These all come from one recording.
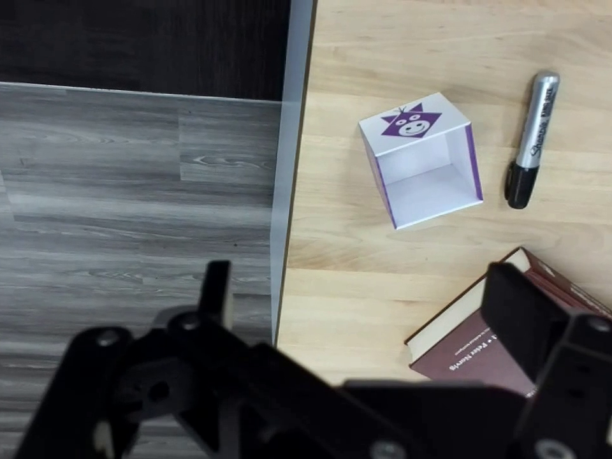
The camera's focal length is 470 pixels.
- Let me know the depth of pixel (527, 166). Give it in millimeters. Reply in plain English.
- Somewhere near 488 millimetres.
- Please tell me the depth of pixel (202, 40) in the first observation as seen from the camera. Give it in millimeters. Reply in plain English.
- Roughly 1234 millimetres from the viewpoint.
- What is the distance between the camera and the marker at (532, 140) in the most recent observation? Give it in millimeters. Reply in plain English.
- About 472 millimetres from the camera.
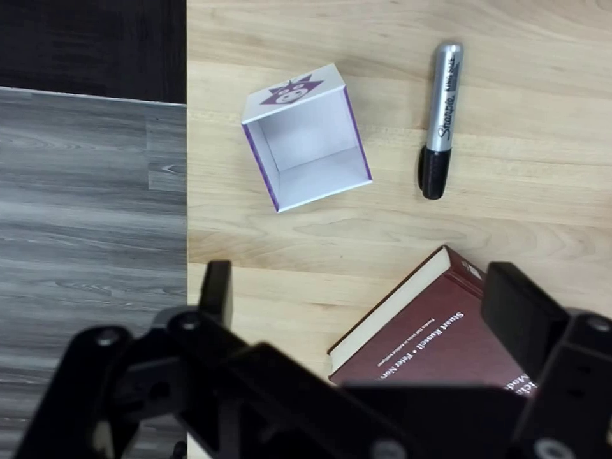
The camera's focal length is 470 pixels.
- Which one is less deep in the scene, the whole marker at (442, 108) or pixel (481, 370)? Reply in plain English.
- Looks like the whole marker at (442, 108).
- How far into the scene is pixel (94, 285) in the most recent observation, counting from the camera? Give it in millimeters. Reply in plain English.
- Pixel (94, 285) in the most recent observation sits about 1603 millimetres away.
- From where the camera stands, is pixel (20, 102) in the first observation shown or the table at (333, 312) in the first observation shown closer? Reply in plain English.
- The closer one is the table at (333, 312) in the first observation shown.
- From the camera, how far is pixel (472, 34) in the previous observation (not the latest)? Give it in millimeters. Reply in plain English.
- Pixel (472, 34) in the previous observation (not the latest) sits about 432 millimetres away.
